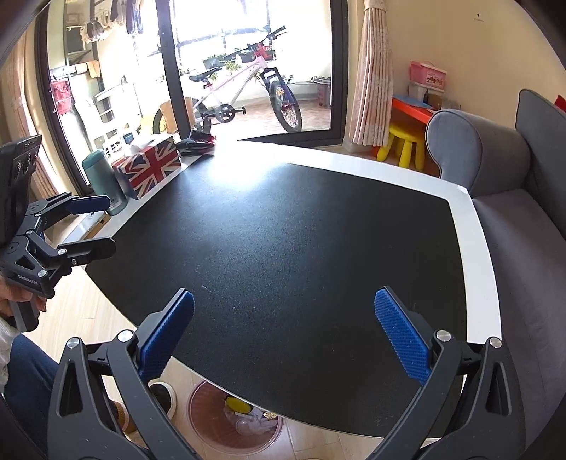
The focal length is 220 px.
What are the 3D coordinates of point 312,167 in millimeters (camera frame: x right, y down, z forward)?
(67, -140, 473)

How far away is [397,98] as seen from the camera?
3.292 feet

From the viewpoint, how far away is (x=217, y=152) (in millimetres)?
569

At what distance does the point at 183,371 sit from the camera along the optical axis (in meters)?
0.546

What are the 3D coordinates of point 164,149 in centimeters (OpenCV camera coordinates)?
(-29.8, -20.1, 46.4)

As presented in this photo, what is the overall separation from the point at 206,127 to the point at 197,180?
50.10 inches

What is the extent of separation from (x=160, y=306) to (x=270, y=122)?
1.813m

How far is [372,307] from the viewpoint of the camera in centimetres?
23.9

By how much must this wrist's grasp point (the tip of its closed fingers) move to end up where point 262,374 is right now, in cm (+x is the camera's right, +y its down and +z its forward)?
(-2.2, 11.6, 6.4)

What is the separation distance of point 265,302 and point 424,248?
256 mm

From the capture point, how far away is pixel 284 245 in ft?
1.048

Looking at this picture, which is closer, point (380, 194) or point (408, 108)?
point (380, 194)

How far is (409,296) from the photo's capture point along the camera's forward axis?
24.1 centimetres

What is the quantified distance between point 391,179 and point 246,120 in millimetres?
1524

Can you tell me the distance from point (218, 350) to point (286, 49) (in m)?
1.835

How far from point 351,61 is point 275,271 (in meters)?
1.436

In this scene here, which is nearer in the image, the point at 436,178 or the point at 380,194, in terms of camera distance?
the point at 380,194

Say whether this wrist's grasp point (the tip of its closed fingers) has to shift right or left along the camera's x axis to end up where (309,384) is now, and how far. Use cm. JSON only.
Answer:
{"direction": "right", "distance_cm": 2.6}

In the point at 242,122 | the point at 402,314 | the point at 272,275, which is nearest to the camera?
the point at 402,314

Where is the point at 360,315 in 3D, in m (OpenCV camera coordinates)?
(0.093, 0.102, 0.233)

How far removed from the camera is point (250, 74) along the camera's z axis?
133.2 centimetres

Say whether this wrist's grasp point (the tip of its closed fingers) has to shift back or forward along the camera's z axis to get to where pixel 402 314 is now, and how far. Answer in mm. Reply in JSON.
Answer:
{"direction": "back", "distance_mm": 47}

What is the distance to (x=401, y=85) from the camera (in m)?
1.075

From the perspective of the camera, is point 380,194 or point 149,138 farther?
point 149,138

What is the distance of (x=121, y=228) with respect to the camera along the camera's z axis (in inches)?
14.65

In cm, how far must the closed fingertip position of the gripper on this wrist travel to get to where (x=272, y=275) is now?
15.7

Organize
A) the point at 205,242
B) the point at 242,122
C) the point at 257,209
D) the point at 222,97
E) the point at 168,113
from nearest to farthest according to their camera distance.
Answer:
the point at 205,242, the point at 257,209, the point at 168,113, the point at 222,97, the point at 242,122
